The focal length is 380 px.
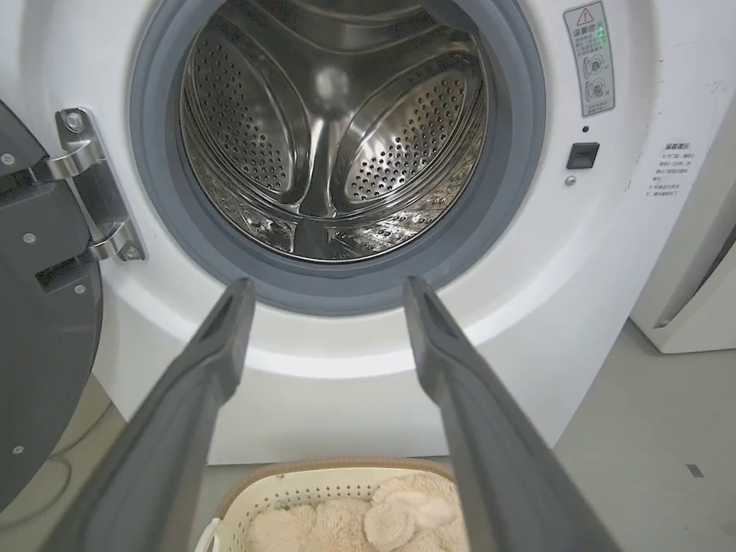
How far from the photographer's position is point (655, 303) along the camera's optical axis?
0.757 metres

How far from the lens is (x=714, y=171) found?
607 millimetres

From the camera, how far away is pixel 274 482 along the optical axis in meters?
0.444

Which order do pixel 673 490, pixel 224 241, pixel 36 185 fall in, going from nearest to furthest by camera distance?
1. pixel 36 185
2. pixel 224 241
3. pixel 673 490

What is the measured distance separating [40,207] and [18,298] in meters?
0.074

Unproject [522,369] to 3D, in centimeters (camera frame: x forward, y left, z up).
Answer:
(46.1, -18.1, -11.1)

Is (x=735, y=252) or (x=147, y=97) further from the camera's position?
(x=735, y=252)

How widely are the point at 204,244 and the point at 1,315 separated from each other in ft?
0.537

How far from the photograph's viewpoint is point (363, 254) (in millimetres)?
484

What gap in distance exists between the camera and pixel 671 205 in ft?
1.120

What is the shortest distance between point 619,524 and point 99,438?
0.828 meters

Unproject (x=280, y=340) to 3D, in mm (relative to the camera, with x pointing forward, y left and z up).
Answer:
(432, 103, -75)

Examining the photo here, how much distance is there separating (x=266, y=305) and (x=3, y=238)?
0.228 metres

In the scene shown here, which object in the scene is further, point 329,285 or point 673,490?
point 673,490

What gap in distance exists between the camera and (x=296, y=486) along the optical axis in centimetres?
45.2

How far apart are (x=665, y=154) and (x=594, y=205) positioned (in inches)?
2.53

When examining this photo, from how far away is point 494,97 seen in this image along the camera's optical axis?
31.4 centimetres

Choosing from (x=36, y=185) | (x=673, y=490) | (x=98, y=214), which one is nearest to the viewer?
(x=36, y=185)

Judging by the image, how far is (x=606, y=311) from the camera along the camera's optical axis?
1.358 ft

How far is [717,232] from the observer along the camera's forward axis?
0.623 meters

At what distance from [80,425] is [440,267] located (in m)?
0.709

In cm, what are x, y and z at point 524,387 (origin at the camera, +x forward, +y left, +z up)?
(48.5, -19.3, -13.9)

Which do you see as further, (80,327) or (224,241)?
(224,241)
